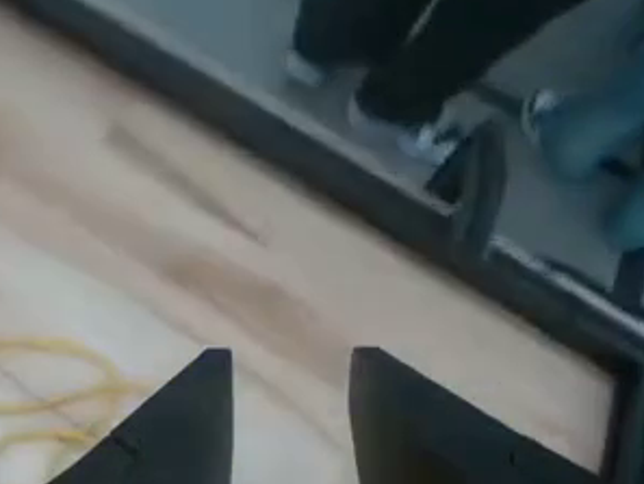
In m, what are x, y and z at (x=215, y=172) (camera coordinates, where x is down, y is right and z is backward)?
(-0.037, -0.057, -0.372)

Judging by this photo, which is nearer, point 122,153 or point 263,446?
point 263,446

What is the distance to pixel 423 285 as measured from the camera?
38.3 cm

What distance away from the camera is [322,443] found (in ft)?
1.027

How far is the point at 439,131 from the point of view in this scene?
1706 millimetres

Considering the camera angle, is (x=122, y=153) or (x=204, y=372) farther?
(x=122, y=153)

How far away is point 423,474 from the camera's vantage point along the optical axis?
0.079 metres

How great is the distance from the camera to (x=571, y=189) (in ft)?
5.915

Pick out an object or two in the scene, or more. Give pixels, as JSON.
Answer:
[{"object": "yellow band", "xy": [40, 400]}]

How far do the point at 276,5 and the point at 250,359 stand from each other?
1607mm

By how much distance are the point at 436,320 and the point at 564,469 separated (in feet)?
1.000

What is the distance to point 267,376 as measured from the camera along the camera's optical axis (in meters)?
0.320

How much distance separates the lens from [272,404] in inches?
12.36

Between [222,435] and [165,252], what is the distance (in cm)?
26.2

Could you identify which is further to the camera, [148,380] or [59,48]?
[59,48]

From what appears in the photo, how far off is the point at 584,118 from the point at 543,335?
1423mm

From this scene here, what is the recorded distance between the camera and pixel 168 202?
35.0 cm

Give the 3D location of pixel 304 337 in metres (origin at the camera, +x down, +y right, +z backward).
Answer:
(0.046, -0.009, -0.338)
